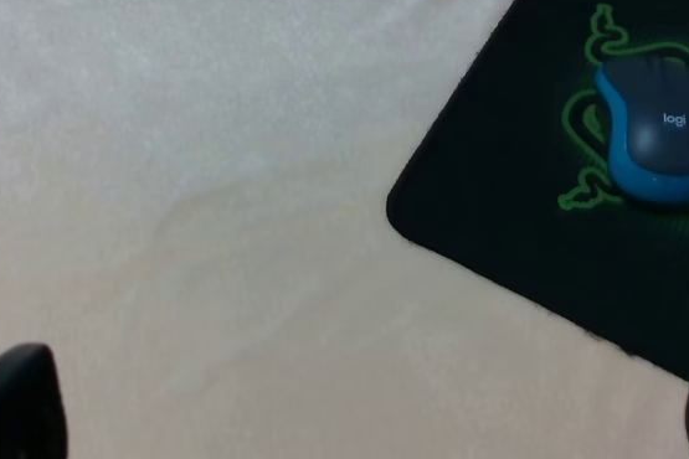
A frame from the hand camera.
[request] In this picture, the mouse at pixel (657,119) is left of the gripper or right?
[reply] Right.
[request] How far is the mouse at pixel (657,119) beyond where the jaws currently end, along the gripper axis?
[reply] 10.1 inches.
